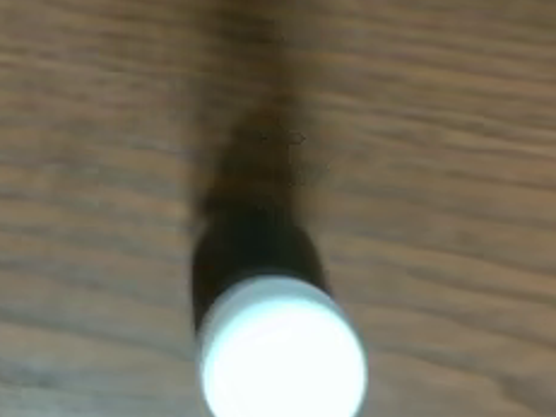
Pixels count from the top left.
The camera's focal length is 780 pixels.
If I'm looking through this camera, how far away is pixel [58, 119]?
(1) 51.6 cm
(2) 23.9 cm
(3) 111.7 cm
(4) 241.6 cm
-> 2
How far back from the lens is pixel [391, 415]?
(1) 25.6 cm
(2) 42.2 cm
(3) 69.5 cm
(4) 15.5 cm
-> 1
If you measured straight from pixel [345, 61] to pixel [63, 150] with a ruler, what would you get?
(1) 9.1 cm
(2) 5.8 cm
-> 1
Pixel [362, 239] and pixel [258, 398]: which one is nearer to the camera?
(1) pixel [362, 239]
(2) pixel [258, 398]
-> 2
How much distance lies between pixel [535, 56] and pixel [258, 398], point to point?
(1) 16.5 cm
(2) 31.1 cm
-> 1
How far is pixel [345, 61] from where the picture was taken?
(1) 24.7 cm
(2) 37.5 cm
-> 1
